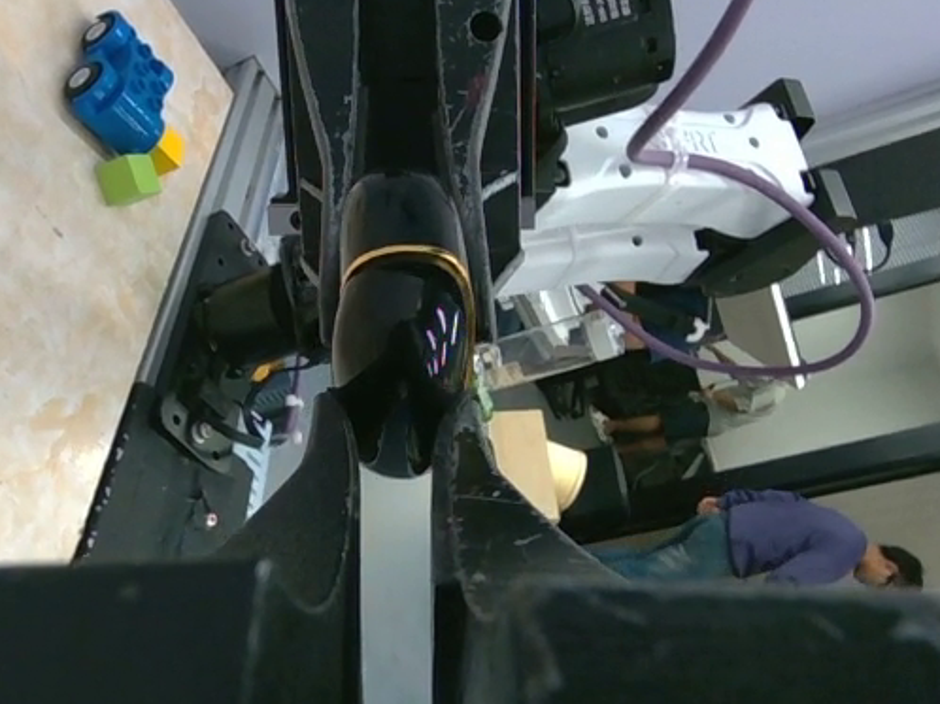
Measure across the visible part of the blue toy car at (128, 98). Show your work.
Actual span ≈ 7.5 cm
Edges: (81, 48), (161, 133)
Span in pixels = √((161 - 81)² + (133 - 48)²) = 117 px
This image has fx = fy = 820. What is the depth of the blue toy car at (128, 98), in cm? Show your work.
Distance = focal length × actual span / span in pixels = 820 × 7.5 / 117 = 52.6 cm
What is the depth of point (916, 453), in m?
3.999
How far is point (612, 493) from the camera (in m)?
4.358
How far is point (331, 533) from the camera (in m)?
0.089
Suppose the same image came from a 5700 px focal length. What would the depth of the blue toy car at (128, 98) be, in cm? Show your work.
Distance = focal length × actual span / span in pixels = 5700 × 7.5 / 117 = 365.4 cm
